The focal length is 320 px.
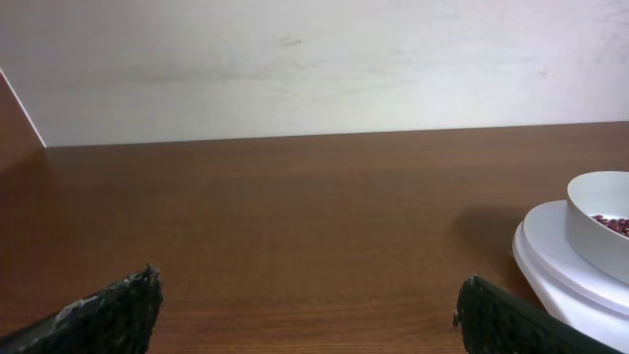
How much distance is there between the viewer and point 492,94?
59.0 cm

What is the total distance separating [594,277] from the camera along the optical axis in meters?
0.25

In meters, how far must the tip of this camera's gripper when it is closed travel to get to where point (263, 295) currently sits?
0.22

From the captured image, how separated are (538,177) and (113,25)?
0.71 m

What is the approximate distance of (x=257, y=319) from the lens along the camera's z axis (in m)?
0.28

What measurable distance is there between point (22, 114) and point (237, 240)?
1.830 ft

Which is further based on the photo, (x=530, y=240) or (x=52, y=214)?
(x=52, y=214)

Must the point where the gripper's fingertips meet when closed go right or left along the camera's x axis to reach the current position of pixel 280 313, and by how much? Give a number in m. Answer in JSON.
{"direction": "left", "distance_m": 0.030}

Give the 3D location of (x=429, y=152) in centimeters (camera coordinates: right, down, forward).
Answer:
(19.0, -4.2, 53.1)

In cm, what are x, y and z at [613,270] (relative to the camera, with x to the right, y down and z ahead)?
(22.7, 7.1, 24.0)

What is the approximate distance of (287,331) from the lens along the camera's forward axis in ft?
0.87

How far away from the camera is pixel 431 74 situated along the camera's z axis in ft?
1.88

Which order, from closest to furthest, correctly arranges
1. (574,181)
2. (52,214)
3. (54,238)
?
(574,181)
(54,238)
(52,214)

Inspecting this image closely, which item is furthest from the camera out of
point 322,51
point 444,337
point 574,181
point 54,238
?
point 322,51

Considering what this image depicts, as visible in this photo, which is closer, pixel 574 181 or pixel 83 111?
pixel 574 181

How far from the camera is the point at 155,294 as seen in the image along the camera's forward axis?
9.2 centimetres

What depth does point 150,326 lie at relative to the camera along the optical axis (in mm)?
89

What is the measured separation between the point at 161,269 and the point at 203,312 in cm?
8.1

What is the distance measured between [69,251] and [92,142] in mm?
356

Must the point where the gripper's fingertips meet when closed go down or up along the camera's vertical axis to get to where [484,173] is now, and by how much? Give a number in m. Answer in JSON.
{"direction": "up", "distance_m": 0.040}

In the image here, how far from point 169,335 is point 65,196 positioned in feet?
1.13

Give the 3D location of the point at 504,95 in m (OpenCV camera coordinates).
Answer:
(0.353, -0.153, 0.591)

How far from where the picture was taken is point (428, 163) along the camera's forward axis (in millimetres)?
498

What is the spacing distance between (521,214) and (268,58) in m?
0.45

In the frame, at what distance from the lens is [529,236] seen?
0.955 ft

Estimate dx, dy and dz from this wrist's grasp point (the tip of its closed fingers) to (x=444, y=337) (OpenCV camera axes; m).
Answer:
(0.103, 0.093, 0.156)

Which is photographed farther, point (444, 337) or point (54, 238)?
point (54, 238)
